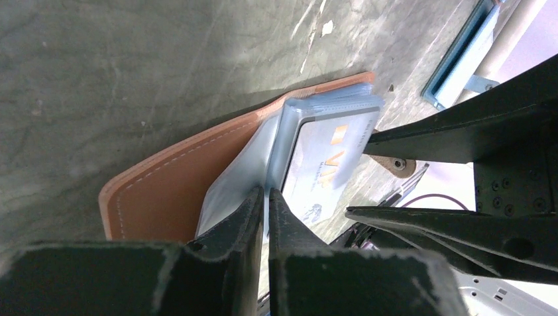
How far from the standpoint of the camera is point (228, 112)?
0.108 metres

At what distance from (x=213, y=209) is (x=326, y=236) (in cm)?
24.7

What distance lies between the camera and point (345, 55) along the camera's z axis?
0.146 meters

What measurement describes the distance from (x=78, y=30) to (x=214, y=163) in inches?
2.44

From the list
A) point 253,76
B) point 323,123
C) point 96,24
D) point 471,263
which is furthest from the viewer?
point 471,263

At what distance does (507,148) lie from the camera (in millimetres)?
153

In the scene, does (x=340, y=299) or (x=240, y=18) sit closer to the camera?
(x=340, y=299)

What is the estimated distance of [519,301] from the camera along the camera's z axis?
1.174ft

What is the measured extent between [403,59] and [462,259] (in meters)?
0.136

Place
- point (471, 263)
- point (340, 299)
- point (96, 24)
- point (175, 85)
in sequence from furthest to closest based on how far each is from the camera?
1. point (471, 263)
2. point (175, 85)
3. point (96, 24)
4. point (340, 299)

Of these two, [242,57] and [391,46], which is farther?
[391,46]

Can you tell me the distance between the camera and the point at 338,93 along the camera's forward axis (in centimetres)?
15.0

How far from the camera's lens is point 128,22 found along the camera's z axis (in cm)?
6.7

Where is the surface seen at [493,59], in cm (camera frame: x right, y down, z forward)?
(30.2, -13.9, 40.0)

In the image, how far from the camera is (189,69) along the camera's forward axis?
0.282 ft

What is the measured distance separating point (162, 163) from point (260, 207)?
0.152 feet

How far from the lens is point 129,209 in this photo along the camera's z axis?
94 millimetres

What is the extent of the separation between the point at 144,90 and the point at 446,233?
13.4 centimetres

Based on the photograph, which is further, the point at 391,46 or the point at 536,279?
the point at 391,46

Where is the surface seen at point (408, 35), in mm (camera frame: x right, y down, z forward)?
(85, -81, 188)

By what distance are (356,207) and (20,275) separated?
150 millimetres

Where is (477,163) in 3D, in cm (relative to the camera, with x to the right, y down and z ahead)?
(12.4, 0.3, 17.7)

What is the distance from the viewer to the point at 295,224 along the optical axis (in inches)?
3.73
